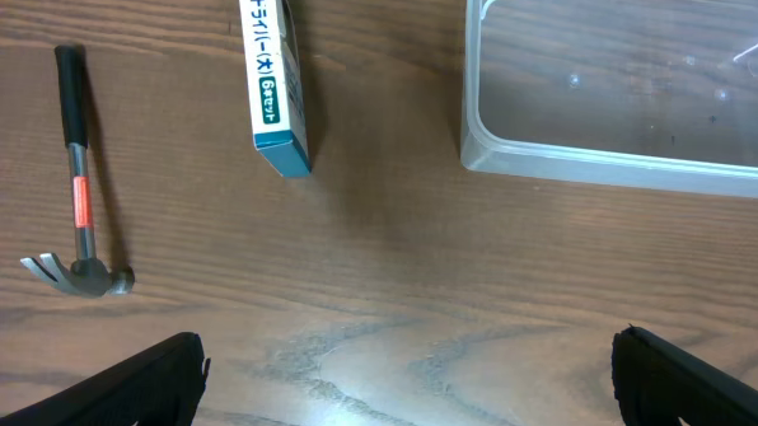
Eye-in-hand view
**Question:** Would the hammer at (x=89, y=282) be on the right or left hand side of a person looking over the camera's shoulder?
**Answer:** left

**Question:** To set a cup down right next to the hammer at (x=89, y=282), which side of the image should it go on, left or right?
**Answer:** left

